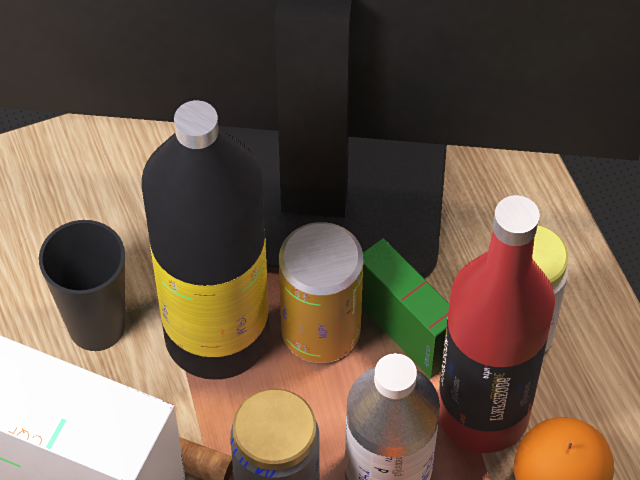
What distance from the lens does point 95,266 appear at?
59.77 inches

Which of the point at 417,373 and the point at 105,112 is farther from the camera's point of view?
the point at 105,112

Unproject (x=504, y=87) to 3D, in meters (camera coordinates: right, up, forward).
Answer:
(0.145, 0.120, 1.458)

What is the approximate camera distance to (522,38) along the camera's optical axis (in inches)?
55.23

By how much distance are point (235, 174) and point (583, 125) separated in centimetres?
32.4

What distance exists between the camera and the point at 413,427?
1.36 m

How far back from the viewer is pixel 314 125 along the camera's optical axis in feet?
4.86

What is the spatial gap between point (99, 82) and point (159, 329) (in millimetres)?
212

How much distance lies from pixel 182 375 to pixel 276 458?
192 mm

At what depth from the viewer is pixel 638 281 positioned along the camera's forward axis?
7.492 feet

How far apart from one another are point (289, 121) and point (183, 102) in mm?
97

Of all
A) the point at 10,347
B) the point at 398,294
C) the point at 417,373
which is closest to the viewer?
the point at 10,347

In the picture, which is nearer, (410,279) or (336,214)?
(410,279)

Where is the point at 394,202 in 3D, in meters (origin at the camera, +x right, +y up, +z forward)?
(0.064, 0.032, 1.604)

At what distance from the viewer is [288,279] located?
4.719ft

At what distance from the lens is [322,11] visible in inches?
53.97

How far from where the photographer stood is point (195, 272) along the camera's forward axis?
1378 mm
